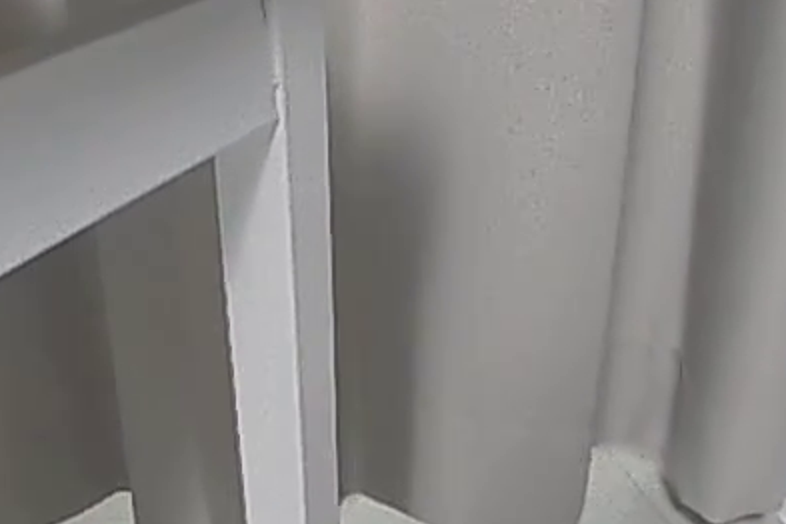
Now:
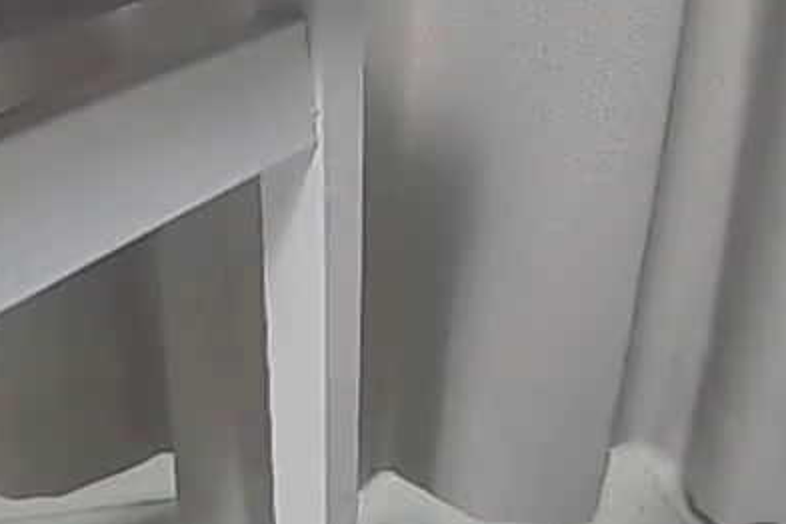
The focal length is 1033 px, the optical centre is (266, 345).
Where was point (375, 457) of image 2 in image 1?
[350, 471]
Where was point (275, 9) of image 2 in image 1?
out of view
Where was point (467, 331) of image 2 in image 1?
[433, 338]
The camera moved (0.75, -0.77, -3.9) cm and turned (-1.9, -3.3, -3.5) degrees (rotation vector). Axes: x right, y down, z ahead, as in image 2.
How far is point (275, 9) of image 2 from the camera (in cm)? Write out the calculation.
Same point in image 1: out of view, so can't triangulate
Depth by eye ≈ 29.5 cm
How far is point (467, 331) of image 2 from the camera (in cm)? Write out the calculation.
Same point in image 1: (433, 338)
Lens distortion: small
Without the rotation = (433, 338) rotated by (1.9, 3.3, 3.5) degrees = (496, 316)
Shift in x = 496 - 467 = 29 px
Pixels from centre = 496 - 266 = 230 px
Depth = (focal length * move right - pixels from centre * move ahead) / shift = (1033 * 0.75 - 230 * (-3.9)) / 29 = (774.75 - (-897)) / 29 = 1671.75 / 29 = 57.6 cm
